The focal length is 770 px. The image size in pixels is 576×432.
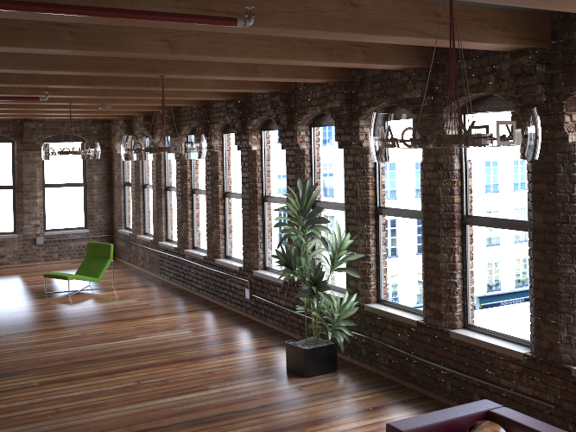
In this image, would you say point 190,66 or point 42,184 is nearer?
point 190,66

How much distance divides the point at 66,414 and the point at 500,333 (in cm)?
402

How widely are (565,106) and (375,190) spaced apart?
302 centimetres

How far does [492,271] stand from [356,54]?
2.27 m

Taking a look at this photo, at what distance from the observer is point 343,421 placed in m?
6.86

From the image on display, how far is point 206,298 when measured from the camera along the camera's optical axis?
41.6 ft

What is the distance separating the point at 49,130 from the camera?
17.2 m

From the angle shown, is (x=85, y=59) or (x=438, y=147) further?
(x=85, y=59)

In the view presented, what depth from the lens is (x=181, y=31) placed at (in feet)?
19.2

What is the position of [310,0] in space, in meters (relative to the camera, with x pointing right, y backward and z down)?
(0.14, -4.70, -1.35)

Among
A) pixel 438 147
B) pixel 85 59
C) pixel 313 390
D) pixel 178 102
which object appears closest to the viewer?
pixel 438 147

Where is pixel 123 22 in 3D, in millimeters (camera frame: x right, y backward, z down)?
(-940, -4375, -1102)

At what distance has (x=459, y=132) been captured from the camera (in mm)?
3180

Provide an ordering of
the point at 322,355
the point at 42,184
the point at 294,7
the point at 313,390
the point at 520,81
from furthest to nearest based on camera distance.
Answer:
the point at 42,184 → the point at 322,355 → the point at 313,390 → the point at 520,81 → the point at 294,7

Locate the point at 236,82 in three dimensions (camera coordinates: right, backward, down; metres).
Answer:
(-0.63, -9.23, -1.61)

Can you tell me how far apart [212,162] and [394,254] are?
16.1 ft

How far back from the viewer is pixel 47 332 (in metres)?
10.8

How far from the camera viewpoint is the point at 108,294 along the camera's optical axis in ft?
44.1

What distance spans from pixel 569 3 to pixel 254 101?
704cm

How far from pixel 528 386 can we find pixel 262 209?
5500 millimetres

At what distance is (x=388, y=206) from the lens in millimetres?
8210

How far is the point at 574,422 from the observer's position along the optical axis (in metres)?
5.80

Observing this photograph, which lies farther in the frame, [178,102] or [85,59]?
[178,102]
